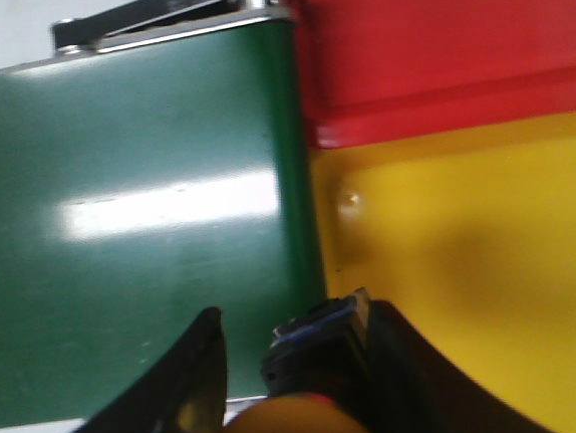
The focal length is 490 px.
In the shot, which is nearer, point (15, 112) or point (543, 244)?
point (15, 112)

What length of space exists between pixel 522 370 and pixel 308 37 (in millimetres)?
201

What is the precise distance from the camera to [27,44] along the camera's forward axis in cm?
28.1

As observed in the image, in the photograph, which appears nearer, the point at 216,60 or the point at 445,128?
the point at 216,60

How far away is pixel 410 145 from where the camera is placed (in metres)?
0.247

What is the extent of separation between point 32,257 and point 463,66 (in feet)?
0.716

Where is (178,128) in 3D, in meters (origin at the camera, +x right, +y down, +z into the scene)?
(-0.045, -0.036, 0.200)

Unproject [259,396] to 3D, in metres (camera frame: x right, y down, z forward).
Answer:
(-0.012, 0.073, 0.201)

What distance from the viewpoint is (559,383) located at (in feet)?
0.814

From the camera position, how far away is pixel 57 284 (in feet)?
0.700

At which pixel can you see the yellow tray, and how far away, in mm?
(475, 271), 250 mm

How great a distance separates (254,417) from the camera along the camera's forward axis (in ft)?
0.301

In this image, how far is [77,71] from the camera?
0.672 ft

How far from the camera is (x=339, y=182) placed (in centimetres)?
25.5

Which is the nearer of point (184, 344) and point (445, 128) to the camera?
point (184, 344)

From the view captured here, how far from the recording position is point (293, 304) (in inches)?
7.78

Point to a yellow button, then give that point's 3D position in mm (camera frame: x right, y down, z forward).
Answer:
[309,404], at (4, 35, 93)

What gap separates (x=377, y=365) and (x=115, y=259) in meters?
0.140

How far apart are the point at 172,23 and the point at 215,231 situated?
0.088 meters
